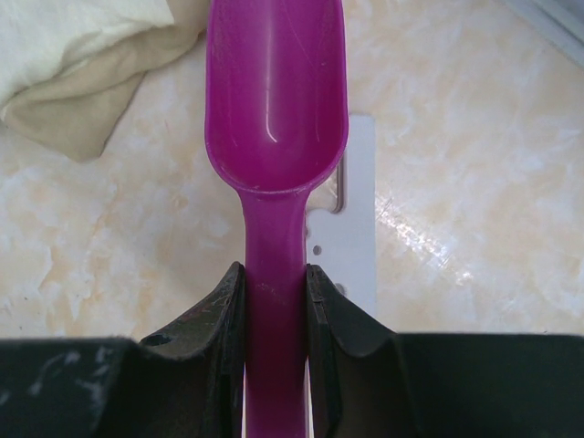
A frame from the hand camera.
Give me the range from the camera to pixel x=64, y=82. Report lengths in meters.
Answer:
It's 0.177 m away.
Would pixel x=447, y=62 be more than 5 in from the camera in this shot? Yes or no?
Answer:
yes
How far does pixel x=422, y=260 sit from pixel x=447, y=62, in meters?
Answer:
Looks like 0.117 m.
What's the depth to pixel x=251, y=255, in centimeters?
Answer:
Estimated at 12.9 cm.
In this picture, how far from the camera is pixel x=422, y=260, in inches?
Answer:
Approximately 8.3 in.
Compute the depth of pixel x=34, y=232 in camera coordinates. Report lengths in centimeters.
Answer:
The depth is 21.0 cm.
